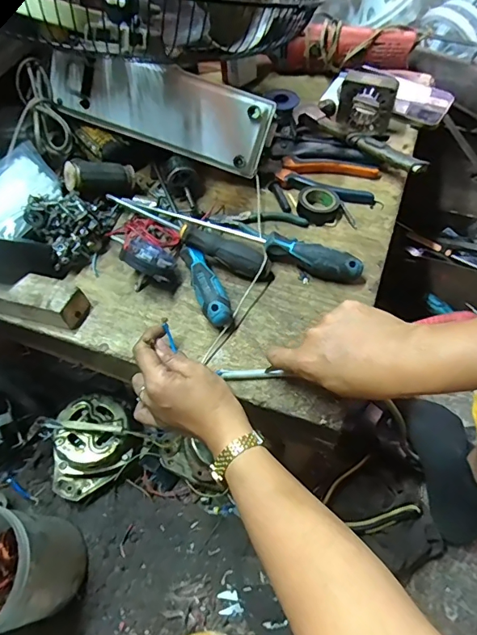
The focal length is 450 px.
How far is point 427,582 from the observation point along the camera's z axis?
2.058ft

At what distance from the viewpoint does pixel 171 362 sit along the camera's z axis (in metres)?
0.433

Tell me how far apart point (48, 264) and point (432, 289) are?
0.661 meters

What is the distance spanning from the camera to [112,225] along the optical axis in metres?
0.581

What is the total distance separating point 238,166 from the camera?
1.894ft

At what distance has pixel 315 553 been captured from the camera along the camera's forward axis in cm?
30.0

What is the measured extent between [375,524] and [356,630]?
38.5 cm

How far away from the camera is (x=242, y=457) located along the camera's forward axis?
1.238ft

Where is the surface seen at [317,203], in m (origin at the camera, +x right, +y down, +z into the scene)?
(0.103, -0.148, 0.587)

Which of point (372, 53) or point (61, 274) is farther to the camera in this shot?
point (372, 53)

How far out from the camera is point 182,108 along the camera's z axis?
56.3 centimetres

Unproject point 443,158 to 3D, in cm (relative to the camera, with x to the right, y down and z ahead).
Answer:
(39.9, -30.9, 87.6)

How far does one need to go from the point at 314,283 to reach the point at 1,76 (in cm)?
54.1

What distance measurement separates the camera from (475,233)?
2.790 ft

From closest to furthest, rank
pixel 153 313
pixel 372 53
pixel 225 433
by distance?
pixel 225 433, pixel 153 313, pixel 372 53

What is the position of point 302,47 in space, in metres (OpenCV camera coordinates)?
(0.103, -0.433, 0.721)

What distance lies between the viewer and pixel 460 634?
23.40 inches

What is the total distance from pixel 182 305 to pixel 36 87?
0.342m

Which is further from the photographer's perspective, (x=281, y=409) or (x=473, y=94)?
(x=473, y=94)

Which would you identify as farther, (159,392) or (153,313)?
(153,313)

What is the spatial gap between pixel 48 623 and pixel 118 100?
706 mm

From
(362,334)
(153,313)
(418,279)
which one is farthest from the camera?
(418,279)

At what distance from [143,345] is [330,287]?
0.223 metres
